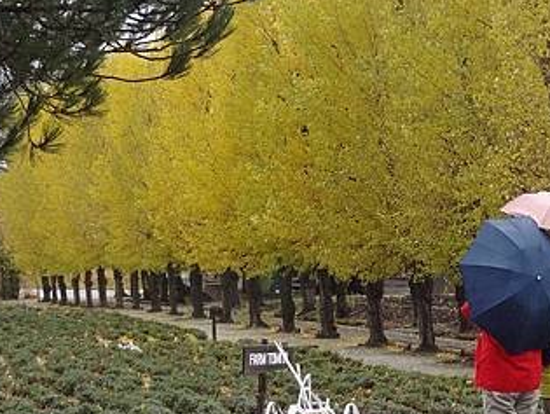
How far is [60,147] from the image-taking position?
25.9ft

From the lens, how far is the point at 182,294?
60850 millimetres

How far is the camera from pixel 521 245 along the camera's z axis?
7.23m

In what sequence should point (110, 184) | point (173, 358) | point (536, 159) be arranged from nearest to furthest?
point (536, 159) → point (173, 358) → point (110, 184)

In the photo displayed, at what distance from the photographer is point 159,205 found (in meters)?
39.3

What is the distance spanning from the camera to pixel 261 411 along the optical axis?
1198 cm

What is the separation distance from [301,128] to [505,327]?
2058cm

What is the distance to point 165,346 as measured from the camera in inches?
985

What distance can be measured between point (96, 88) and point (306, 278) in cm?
3875

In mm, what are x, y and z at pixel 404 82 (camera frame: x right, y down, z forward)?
(2410, -2314, 22450)

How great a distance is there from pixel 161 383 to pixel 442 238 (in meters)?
7.32

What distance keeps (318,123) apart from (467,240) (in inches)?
197

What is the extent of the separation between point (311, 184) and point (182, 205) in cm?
1001

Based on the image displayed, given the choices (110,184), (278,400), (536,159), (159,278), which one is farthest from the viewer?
(159,278)

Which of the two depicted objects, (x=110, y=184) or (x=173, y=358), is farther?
(x=110, y=184)

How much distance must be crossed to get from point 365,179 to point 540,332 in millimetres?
17760

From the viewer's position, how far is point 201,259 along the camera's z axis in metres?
35.5

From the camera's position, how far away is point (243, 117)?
30.8 meters

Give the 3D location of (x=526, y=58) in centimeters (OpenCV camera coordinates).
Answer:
(385, -227, 1831)

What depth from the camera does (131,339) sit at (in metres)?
26.9

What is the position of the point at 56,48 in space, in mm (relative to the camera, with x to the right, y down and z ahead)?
(-1162, -849, 6522)

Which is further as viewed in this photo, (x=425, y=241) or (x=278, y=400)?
(x=425, y=241)
